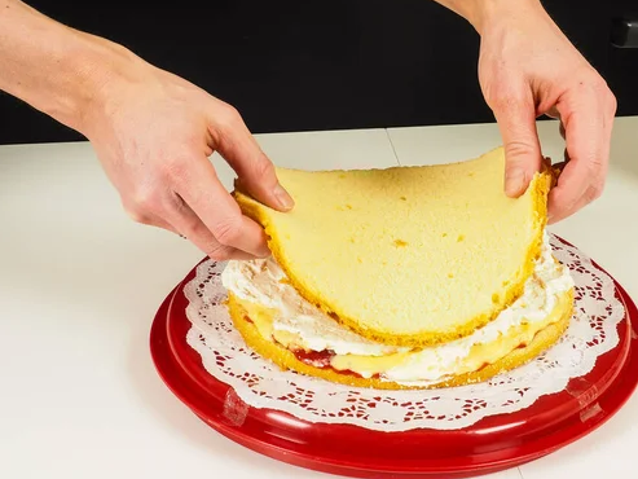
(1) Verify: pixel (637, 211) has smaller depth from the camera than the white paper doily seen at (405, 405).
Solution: no
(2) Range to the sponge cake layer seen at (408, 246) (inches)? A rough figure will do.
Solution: From where the picture was taken, the sponge cake layer seen at (408, 246) is about 43 inches away.
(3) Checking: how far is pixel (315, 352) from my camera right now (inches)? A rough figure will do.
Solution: Pixel (315, 352) sits 41 inches from the camera.
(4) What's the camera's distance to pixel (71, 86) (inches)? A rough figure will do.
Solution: Pixel (71, 86) appears at a camera distance of 40 inches.
